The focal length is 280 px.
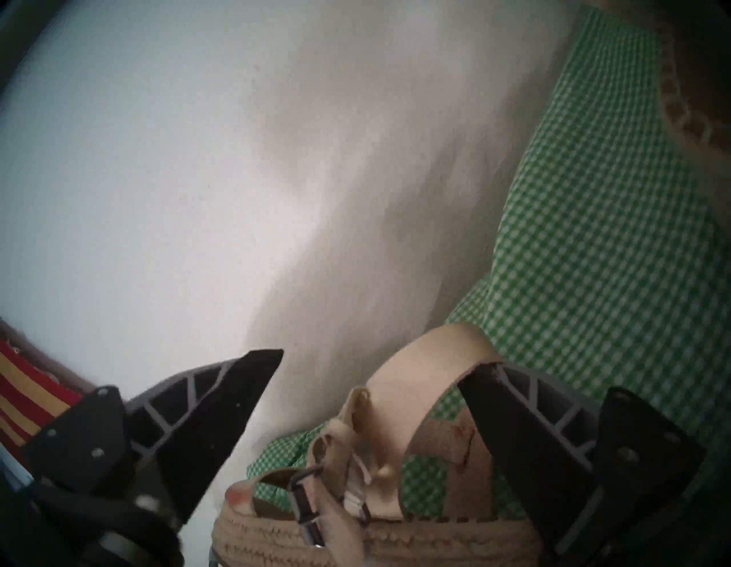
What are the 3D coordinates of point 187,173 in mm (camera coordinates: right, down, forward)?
(-136, -84, 199)

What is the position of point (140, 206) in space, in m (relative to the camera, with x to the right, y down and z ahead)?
(-0.181, -0.061, 0.200)

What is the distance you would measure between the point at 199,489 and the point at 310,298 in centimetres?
18.8

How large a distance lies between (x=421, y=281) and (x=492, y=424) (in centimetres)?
17.9

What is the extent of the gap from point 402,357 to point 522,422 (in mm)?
46

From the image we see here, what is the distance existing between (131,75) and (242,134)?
0.354 feet

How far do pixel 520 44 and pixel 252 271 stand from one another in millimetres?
304

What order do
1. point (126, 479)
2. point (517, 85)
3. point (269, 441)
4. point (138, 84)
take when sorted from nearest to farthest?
point (126, 479), point (138, 84), point (517, 85), point (269, 441)

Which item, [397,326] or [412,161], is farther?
[397,326]

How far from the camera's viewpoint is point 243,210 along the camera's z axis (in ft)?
0.703

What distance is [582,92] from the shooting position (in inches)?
6.43

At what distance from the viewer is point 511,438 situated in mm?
75

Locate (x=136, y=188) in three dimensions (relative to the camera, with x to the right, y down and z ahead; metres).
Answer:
(-0.182, -0.075, 0.195)

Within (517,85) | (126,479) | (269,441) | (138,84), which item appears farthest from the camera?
(269,441)

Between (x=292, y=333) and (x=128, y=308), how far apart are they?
6.08 inches

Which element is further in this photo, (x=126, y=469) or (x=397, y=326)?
(x=397, y=326)

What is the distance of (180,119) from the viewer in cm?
18.4

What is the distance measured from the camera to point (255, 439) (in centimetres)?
29.1

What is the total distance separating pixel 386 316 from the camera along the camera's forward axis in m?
0.264

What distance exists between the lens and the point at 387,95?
0.200m

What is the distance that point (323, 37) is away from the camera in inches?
7.08

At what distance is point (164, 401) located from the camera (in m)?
0.067
